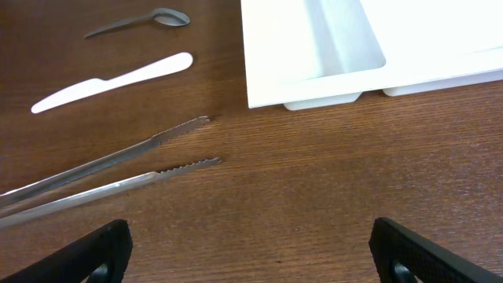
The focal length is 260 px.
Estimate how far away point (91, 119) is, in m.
0.24
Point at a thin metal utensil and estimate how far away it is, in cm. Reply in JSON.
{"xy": [151, 177], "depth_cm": 20.3}
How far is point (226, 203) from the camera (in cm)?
18.4
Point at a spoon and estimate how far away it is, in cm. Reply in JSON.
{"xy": [171, 18], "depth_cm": 28.8}
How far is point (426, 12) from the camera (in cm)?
23.6
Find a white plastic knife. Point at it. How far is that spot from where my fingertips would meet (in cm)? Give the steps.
Where the fingertips would meet: pixel (250, 232), depth ~ 9.5 cm
White plastic knife: pixel (174, 64), depth ~ 25.6 cm
Ahead = object depth - fingertip depth = 25.6 - 9.5 = 16.1 cm
Right of the fingertips ~ -7.8 cm
Down from the fingertips ~ -11.2 cm
Straight-line distance = sqrt(ahead**2 + right**2 + down**2) = sqrt(16.1**2 + (-7.8)**2 + (-11.2)**2) = 21.1 cm
